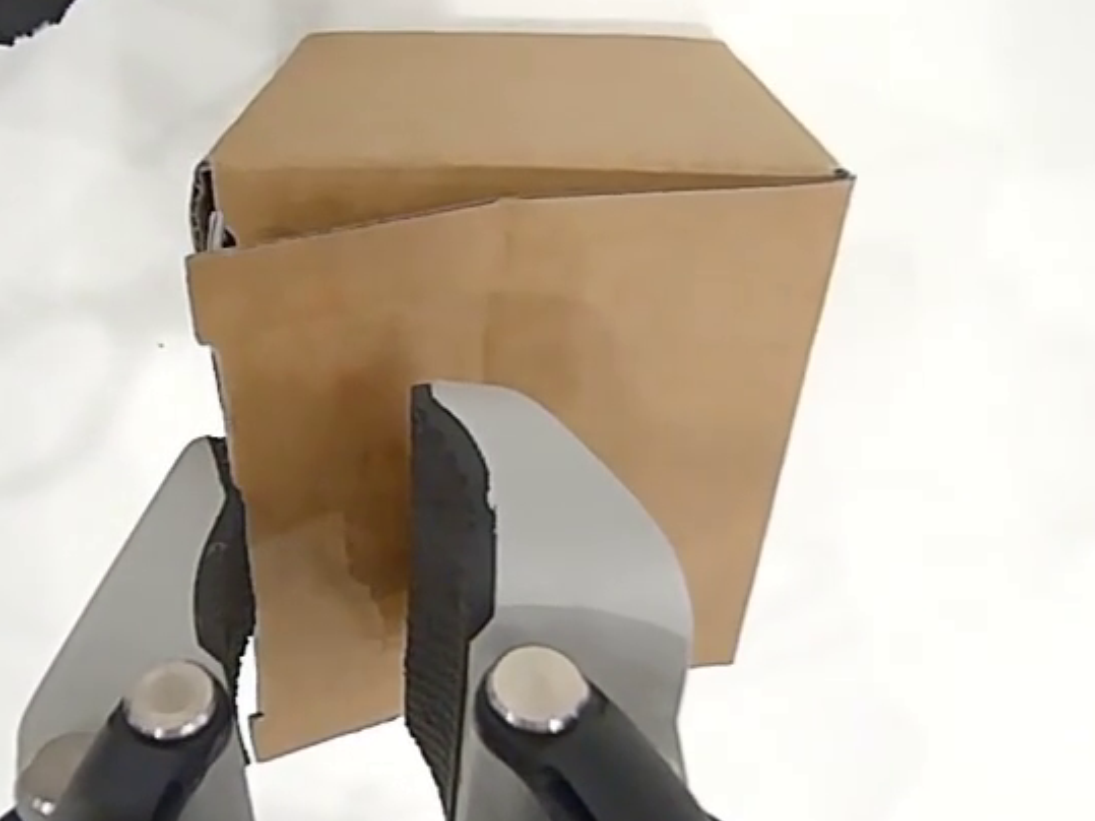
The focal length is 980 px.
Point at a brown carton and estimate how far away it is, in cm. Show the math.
Location: (590, 222)
Endpoints: (225, 405), (818, 321)
Size in the image = √((818 - 225)² + (405 - 321)²) = 599 px
Actual size ≈ 7.8 cm
Depth = focal length · actual size / size in the image = 980 · 7.8 / 599 = 12.8 cm
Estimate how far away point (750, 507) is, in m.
0.138
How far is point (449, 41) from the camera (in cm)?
17.8
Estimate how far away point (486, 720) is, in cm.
8.6
